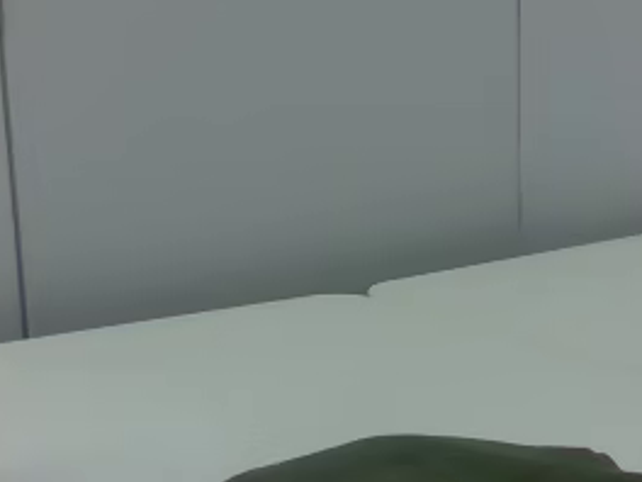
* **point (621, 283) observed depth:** 0.949 metres.
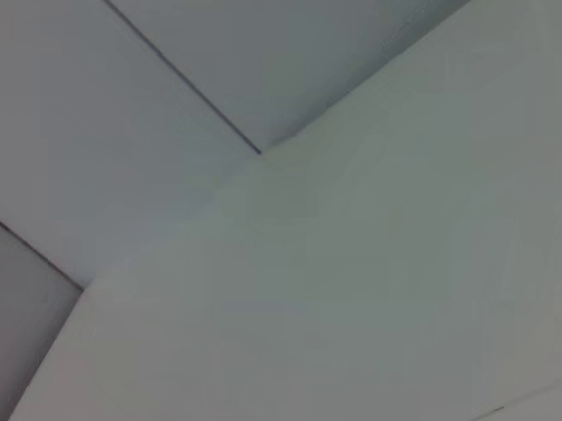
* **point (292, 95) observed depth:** 0.962 metres.
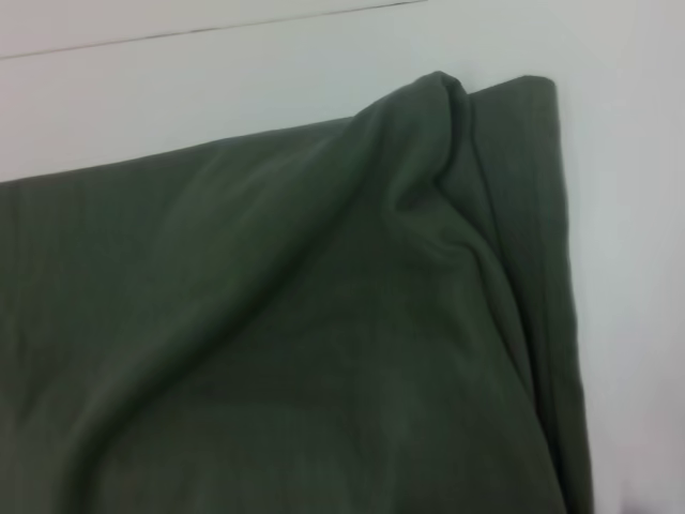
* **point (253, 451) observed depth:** 0.241 metres.
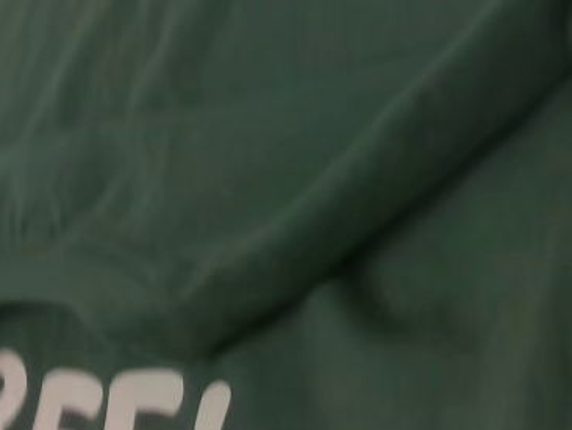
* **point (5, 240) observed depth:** 0.384 metres.
